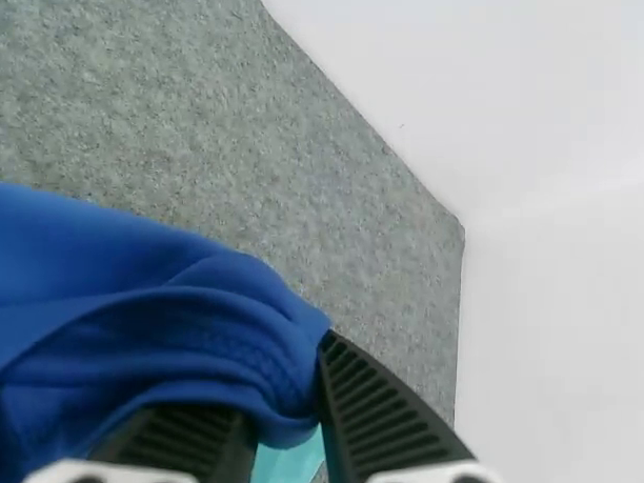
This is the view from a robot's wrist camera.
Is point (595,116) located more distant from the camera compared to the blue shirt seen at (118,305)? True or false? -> True
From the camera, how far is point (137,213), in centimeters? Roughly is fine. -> Estimated at 29 cm.
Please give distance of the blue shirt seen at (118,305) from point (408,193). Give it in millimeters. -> Estimated: 474 mm.
